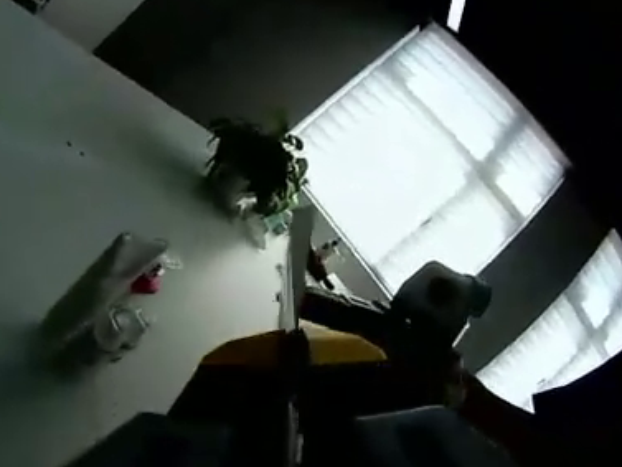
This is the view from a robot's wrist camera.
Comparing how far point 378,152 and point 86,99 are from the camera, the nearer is point 86,99.
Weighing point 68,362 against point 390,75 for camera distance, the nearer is point 68,362.
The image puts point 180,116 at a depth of 5 ft.
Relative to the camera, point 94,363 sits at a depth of 1 ft.
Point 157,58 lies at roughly 9 ft from the camera.
